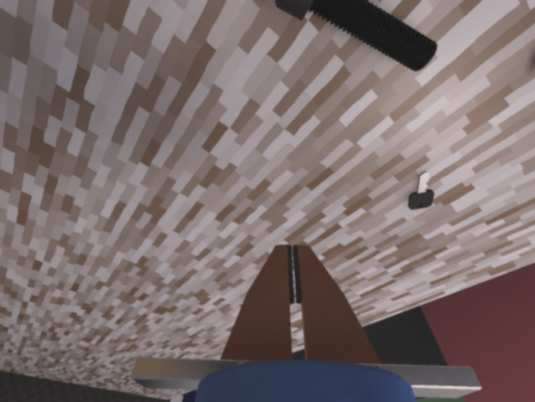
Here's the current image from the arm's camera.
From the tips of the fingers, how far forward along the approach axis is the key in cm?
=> 8.6cm
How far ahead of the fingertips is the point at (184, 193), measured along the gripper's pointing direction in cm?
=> 8.8cm
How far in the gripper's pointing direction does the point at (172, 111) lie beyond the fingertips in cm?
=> 9.0cm
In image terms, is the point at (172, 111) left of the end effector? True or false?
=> True
